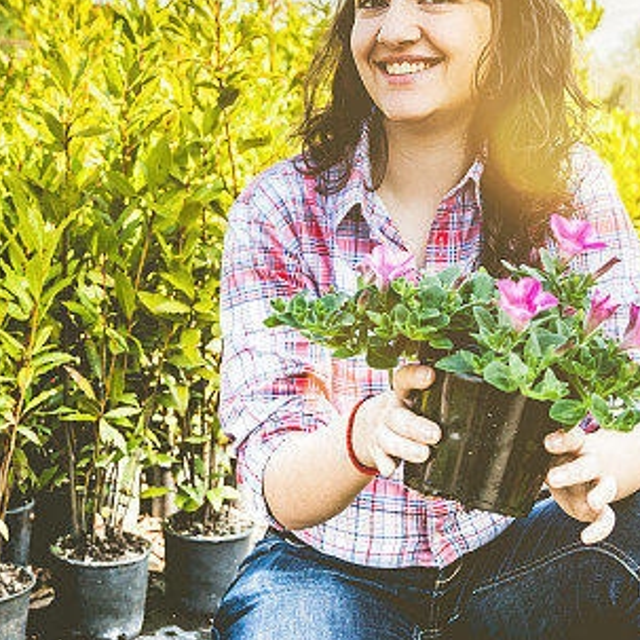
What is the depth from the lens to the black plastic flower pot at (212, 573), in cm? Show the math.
Edges: (205, 536), (205, 621)
Real span parallel to the image plane ≈ 23.6 cm
Span in pixels = 621 - 536 = 85 px
Focal length ≈ 1030 px
Distance = focal length · real span / span in pixels = 1030 · 23.6 / 85 = 286.0 cm
